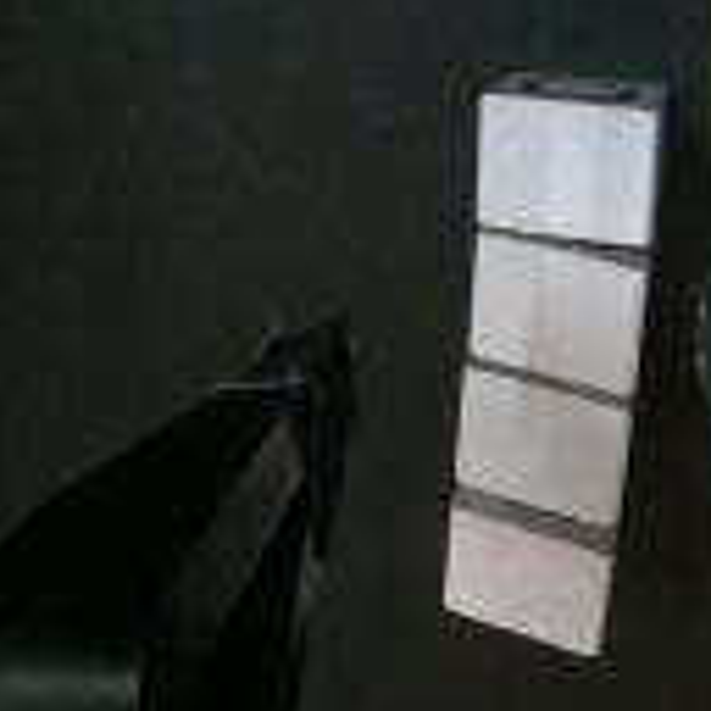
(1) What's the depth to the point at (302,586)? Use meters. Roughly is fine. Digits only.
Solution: 0.12
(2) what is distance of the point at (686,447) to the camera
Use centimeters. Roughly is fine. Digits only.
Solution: 18
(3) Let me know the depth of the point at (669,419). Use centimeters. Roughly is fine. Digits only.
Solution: 18
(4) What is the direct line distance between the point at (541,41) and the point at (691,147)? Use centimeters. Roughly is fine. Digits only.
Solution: 4
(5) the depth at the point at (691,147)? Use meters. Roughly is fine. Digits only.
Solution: 0.17
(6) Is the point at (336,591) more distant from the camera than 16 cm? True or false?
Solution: True.
